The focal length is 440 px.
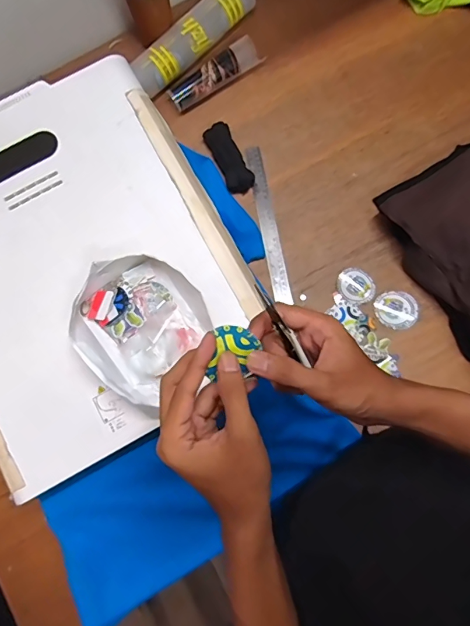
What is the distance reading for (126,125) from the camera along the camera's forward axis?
24.18 inches

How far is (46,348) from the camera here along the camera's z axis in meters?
0.581

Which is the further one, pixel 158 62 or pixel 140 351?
pixel 158 62

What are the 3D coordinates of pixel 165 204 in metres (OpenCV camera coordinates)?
(-0.095, -0.150, 0.608)

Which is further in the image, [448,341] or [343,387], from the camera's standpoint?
[448,341]

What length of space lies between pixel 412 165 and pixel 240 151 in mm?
304

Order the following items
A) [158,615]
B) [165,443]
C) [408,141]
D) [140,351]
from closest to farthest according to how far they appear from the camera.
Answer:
[165,443] < [140,351] < [408,141] < [158,615]

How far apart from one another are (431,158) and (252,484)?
26.71 inches

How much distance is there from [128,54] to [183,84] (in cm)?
18.5

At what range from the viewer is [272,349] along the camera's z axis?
14.69 inches

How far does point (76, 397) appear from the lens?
22.33 inches

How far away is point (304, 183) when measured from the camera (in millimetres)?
778

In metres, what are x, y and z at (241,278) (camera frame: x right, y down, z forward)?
(0.009, -0.046, 0.588)

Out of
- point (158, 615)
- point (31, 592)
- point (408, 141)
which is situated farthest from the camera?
point (158, 615)

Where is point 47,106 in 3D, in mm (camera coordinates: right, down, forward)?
(-269, -296, 631)

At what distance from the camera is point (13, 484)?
1.833 feet

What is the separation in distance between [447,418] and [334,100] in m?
0.643

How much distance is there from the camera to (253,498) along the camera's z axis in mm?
334

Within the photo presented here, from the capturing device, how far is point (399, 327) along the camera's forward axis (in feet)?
2.387

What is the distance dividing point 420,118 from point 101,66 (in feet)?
1.812

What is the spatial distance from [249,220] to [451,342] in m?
0.394

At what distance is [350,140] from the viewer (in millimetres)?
783

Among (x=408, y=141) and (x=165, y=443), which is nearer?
(x=165, y=443)
